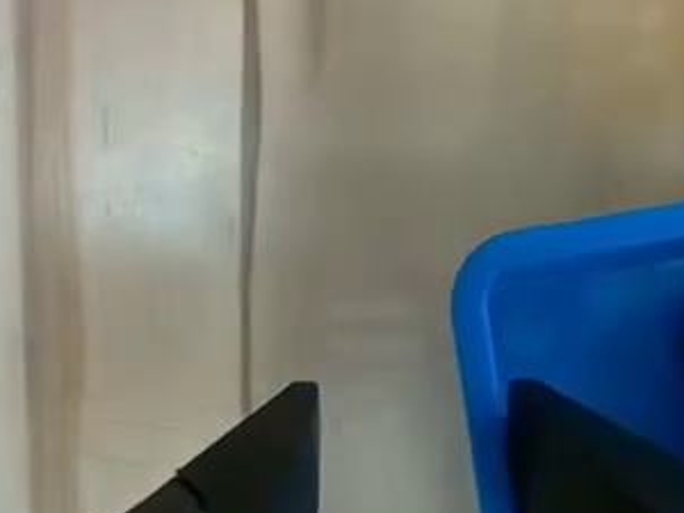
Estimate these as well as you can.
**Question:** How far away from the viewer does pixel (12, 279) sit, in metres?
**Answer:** Roughly 0.149 metres.

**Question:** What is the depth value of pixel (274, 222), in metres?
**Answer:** Roughly 0.150 metres.

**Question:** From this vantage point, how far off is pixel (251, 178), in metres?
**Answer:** Roughly 0.149 metres.

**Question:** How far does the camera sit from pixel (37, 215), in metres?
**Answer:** Roughly 0.148 metres.

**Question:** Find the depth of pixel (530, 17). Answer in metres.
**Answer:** Roughly 0.149 metres.

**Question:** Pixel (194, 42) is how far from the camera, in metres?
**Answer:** Roughly 0.146 metres.

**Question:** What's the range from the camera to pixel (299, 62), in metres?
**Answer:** Roughly 0.148 metres.

